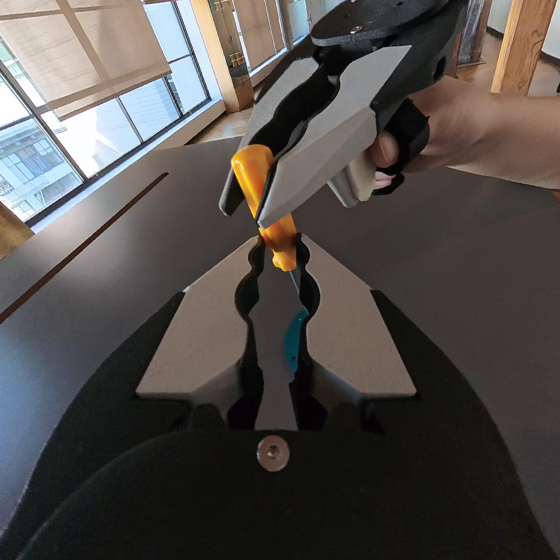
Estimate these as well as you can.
In terms of distance to the camera, which is greater: the spot at pixel [200, 314] or the spot at pixel [73, 200]? Use a full sentence.
=> Of the spot at pixel [200, 314] and the spot at pixel [73, 200], the more remote from the camera is the spot at pixel [73, 200].
In terms of distance to the camera, which is greater: the spot at pixel [307, 227] or the spot at pixel [225, 307]? Use a full sentence.
=> Of the spot at pixel [307, 227] and the spot at pixel [225, 307], the more remote from the camera is the spot at pixel [307, 227].
In terms of distance to the camera, which is greater: the spot at pixel [322, 346] or the spot at pixel [516, 127]? Use a full sentence.
=> Of the spot at pixel [322, 346] and the spot at pixel [516, 127], the more remote from the camera is the spot at pixel [516, 127].
Along the viewing direction, how far away is the spot at pixel [175, 327]? Answer in centimeters. Use a full sentence.
=> The spot at pixel [175, 327] lies at roughly 8.3 cm from the camera.
